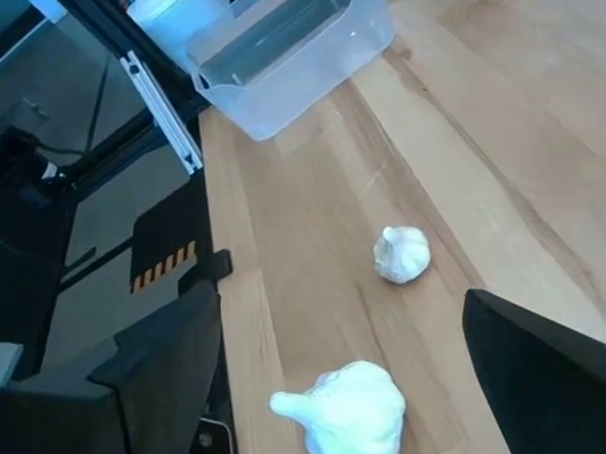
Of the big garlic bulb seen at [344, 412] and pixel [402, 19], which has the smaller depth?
the big garlic bulb seen at [344, 412]
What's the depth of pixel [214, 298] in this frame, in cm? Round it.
10cm
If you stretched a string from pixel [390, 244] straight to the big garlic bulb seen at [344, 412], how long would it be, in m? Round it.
0.10m
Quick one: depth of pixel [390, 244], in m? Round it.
0.26m
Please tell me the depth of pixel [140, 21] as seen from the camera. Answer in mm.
481mm
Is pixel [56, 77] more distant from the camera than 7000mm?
nope
